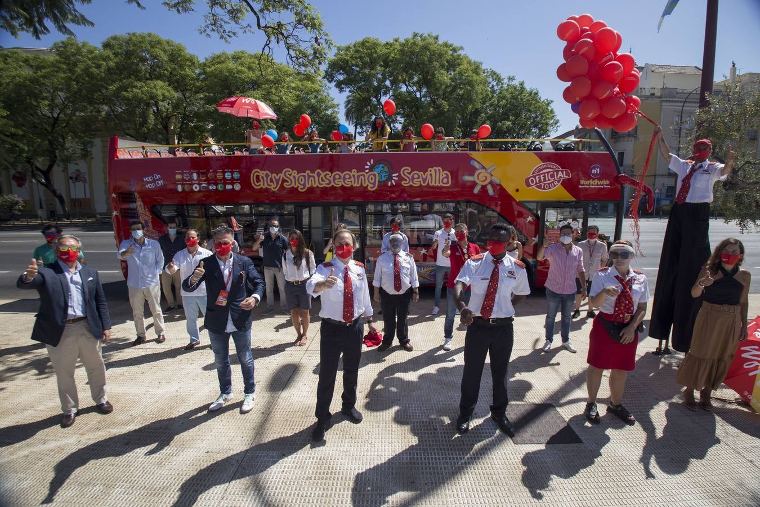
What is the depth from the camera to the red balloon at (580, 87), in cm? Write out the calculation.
Opposite edges: (580, 76), (580, 100)
Real size parallel to the image plane: about 31.7 cm
Size in pixels = 100 - 76 = 24 px
Focal length: about 370 px
Distance = focal length * real size / size in pixels = 370 * 31.7 / 24 = 488.7 cm
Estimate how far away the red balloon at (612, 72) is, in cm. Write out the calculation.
Opposite edges: (612, 60), (612, 84)
Real size parallel to the image plane: about 30.6 cm
Size in pixels = 84 - 60 = 24 px
Distance = focal length * real size / size in pixels = 370 * 30.6 / 24 = 471.8 cm
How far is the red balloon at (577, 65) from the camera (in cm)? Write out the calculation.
Opposite edges: (574, 55), (574, 78)
Real size parallel to the image plane: about 29.8 cm
Size in pixels = 78 - 55 = 23 px
Distance = focal length * real size / size in pixels = 370 * 29.8 / 23 = 479.4 cm
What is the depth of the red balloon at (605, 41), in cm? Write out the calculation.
Opposite edges: (606, 26), (606, 53)
Real size parallel to the image plane: about 34.0 cm
Size in pixels = 53 - 26 = 27 px
Distance = focal length * real size / size in pixels = 370 * 34.0 / 27 = 465.9 cm
